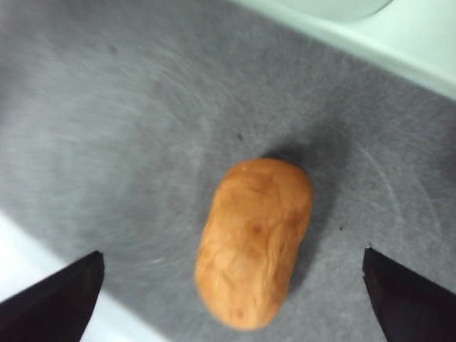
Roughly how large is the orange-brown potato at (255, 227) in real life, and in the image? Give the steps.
Real span ~ 9.0 cm
Edge pixels: (226, 324), (277, 159)
Apparent span = sqrt((277 - 226)**2 + (324 - 159)**2) = 173 px
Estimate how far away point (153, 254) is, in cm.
24.1
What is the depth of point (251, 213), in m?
0.170
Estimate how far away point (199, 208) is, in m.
0.230
